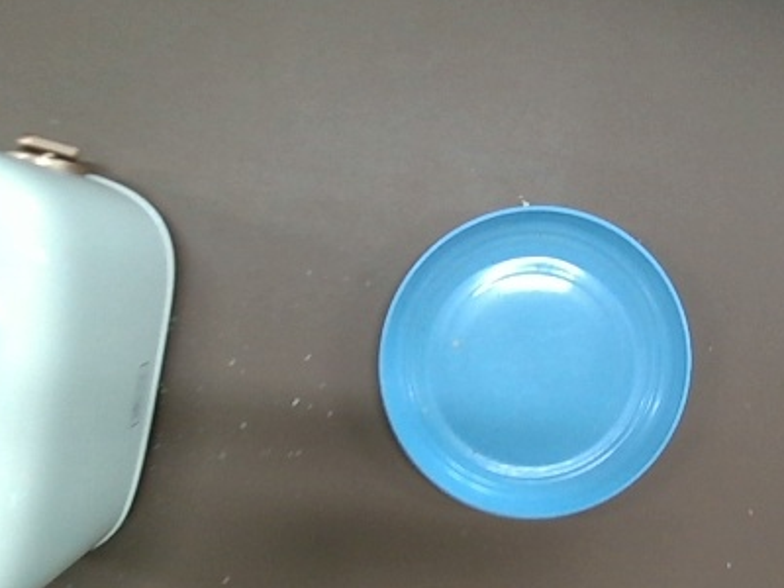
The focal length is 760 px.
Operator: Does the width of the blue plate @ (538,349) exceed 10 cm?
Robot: yes
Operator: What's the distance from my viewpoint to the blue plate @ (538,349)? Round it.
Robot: 49 cm
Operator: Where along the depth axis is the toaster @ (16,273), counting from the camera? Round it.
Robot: 31 cm
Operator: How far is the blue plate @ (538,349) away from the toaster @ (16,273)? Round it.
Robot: 29 cm
